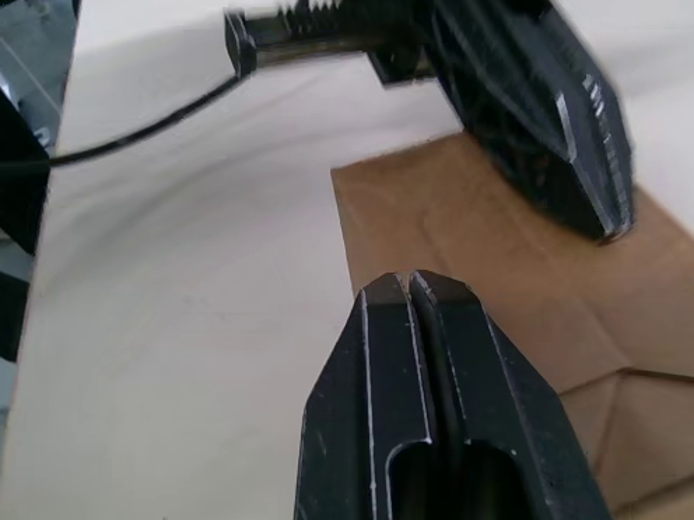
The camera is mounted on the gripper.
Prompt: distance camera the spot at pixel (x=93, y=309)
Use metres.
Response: About 0.222 m.

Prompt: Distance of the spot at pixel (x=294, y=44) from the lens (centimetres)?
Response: Roughly 13.8 cm.

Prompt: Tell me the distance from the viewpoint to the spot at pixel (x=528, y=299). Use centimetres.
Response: I'd say 10.8 cm.

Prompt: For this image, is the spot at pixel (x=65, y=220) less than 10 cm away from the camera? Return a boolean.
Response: false

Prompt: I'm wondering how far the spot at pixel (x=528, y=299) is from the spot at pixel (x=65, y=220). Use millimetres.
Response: 225 mm or so.

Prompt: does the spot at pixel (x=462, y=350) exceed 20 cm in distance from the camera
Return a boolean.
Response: false

